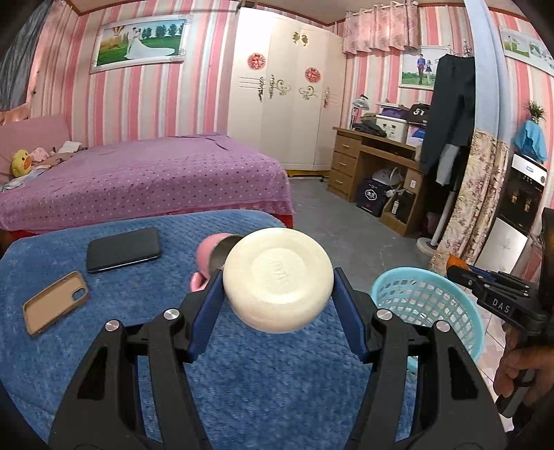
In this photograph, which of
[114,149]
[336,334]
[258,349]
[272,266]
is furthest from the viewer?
[114,149]

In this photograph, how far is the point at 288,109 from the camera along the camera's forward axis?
2.289m

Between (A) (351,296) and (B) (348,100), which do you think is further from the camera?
(B) (348,100)

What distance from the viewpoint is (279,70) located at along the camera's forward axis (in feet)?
6.599

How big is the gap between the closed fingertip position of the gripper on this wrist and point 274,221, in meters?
0.364

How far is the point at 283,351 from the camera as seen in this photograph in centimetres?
20.7

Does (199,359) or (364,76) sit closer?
(199,359)

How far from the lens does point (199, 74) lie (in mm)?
2131

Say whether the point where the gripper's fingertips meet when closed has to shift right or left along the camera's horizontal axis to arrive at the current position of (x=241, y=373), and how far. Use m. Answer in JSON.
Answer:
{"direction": "left", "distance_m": 0.037}

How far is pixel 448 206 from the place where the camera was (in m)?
1.188

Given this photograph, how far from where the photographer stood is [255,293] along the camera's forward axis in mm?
100

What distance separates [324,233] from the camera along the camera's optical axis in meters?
1.482

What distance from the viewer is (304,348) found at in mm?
212

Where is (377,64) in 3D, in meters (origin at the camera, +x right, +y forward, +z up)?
(1.237, 1.889, 1.912)

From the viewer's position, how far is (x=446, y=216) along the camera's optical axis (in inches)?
48.04

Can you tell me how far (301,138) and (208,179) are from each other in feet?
6.290

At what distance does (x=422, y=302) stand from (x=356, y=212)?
5.309 feet

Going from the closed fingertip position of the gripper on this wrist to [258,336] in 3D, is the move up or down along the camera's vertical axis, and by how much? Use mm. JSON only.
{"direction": "down", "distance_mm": 100}

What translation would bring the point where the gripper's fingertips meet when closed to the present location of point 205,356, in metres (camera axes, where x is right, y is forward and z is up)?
(-0.078, 0.061, -0.114)

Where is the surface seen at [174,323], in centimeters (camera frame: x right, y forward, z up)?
(-3.8, 6.6, -3.8)

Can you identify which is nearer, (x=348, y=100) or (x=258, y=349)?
(x=258, y=349)

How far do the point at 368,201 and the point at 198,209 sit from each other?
1.582 metres

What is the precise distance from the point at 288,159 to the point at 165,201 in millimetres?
1953

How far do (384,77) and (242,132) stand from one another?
182.3 cm

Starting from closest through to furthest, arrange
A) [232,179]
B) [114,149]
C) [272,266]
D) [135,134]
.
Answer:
1. [272,266]
2. [232,179]
3. [114,149]
4. [135,134]

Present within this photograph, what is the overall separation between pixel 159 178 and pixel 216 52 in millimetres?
2361

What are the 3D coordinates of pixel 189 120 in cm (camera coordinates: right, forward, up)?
(-111.9, 237.8, 129.2)
